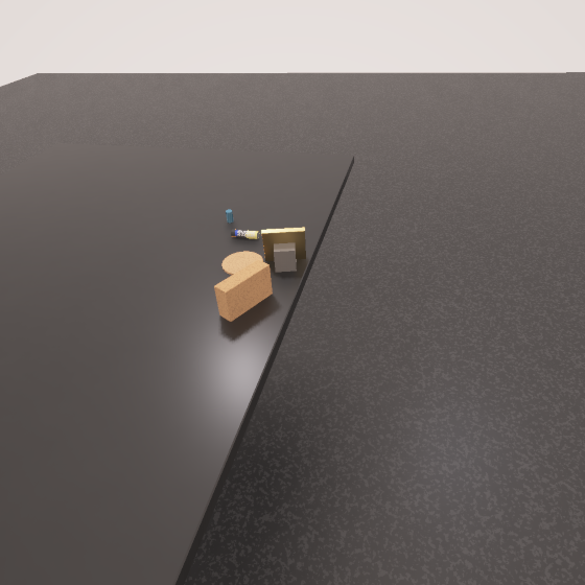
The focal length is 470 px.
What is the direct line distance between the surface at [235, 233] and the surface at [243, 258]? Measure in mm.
99
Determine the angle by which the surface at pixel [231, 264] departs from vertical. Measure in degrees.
90
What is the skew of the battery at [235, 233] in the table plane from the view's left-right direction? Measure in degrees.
15
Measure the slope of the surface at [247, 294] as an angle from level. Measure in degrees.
90
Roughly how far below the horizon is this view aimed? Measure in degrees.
37
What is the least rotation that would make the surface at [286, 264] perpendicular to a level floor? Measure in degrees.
0
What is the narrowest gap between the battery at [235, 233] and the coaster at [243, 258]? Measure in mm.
55
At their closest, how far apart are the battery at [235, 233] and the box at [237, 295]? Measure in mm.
188
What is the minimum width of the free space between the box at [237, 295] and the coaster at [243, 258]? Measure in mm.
58
